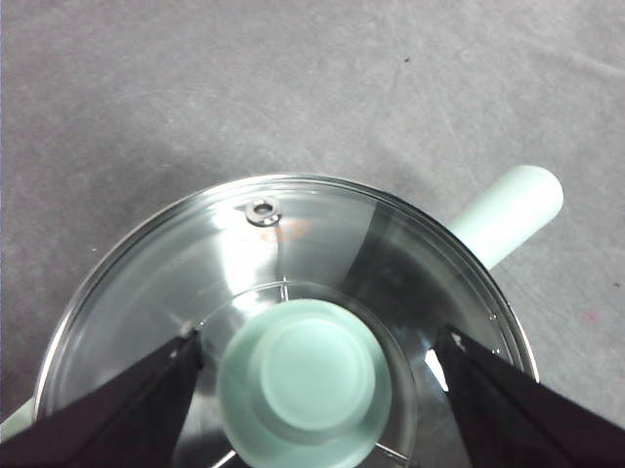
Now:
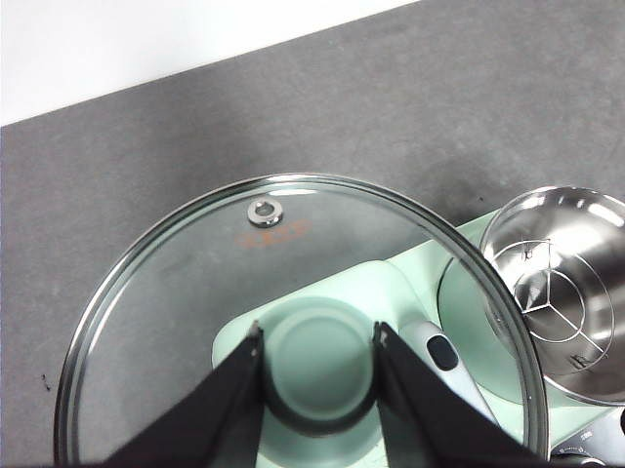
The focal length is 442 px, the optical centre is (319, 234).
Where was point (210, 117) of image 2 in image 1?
out of view
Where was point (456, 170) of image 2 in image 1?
[178, 186]
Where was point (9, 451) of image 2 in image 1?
out of view
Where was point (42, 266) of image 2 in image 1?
out of view
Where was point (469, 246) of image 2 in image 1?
moved
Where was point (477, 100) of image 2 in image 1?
[190, 75]
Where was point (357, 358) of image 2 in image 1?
moved
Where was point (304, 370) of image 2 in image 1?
moved
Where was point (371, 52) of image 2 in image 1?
[15, 49]
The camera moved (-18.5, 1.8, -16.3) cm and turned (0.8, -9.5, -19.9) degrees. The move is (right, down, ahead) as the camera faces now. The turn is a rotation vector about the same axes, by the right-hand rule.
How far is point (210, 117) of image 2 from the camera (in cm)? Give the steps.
Same point in image 1: out of view, so can't triangulate
Depth ≈ 50.2 cm
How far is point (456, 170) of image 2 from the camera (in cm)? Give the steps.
Same point in image 1: (178, 186)
Lens distortion: small
Corrected for the turn = (178, 186) rotated by (-0.8, 9.5, 19.9) degrees = (277, 162)
Parallax in x = 277 - 456 = -179 px
Pixels from centre = 277 - 319 = -42 px
Depth = (focal length × move right - pixels from centre × move ahead) / parallax = (442 × (-18.5) - (-42) × (-16.3)) / (-179) = (-8177 - 684.6) / (-179) = -8861.6 / (-179) = 49.5 cm
